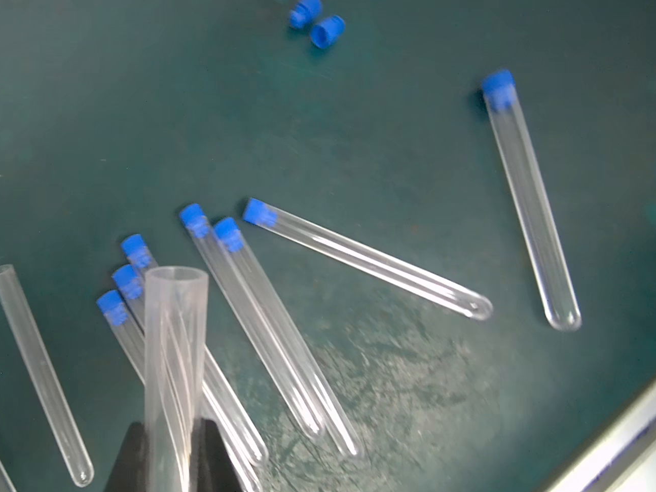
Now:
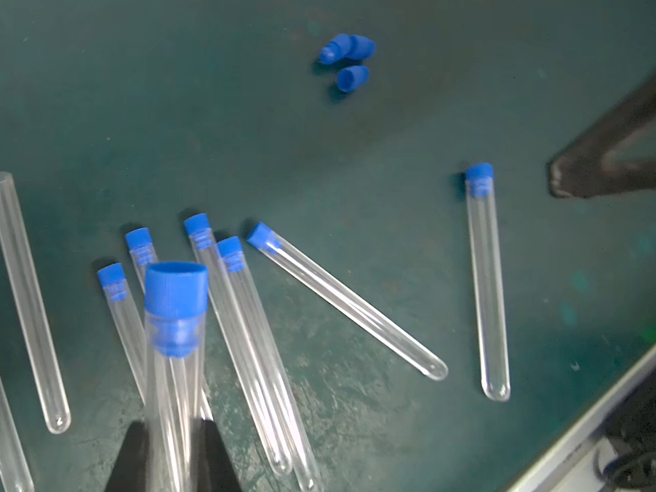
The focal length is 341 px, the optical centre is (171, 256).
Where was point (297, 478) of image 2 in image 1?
[334, 441]
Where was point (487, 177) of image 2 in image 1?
[508, 86]
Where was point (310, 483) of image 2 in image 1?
[349, 445]
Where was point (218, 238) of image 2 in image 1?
[214, 223]
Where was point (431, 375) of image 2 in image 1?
[475, 315]
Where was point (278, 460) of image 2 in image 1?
[310, 426]
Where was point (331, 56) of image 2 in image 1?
[301, 18]
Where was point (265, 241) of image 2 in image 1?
[260, 215]
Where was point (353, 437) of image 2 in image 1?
[393, 393]
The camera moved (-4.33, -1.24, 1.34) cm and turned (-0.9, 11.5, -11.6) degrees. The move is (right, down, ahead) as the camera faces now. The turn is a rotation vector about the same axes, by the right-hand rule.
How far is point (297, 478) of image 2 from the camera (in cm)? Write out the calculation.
In image 1: (334, 441)
Lens distortion: small, but non-square pixels can throw off triangulation
Depth by eye ≈ 20.7 cm
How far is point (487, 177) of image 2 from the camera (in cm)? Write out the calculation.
In image 1: (508, 86)
Lens distortion: small, but non-square pixels can throw off triangulation
Depth by eye ≈ 25.1 cm
